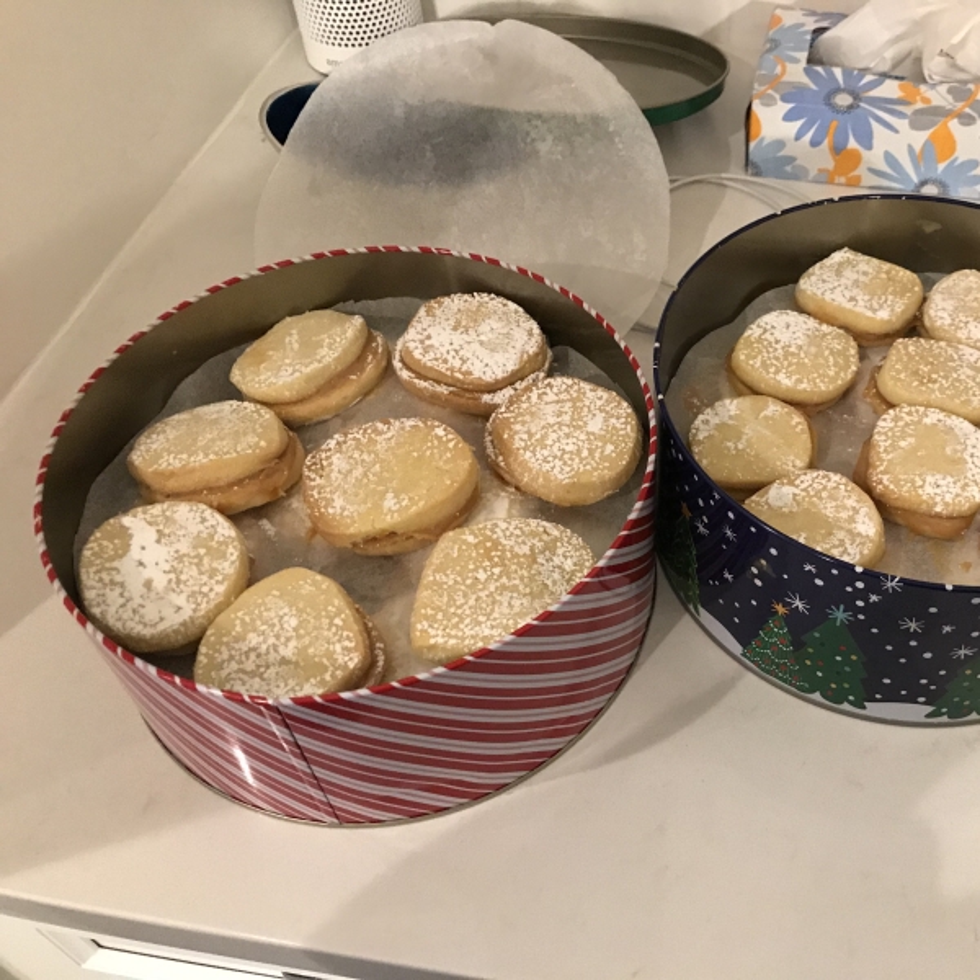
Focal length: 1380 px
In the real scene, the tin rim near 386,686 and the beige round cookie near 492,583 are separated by 3 inches, point to point.
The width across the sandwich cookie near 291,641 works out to 2 inches.
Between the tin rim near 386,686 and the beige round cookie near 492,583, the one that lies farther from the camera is the beige round cookie.
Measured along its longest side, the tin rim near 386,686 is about 7 inches.
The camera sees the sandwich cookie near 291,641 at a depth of 17 inches.
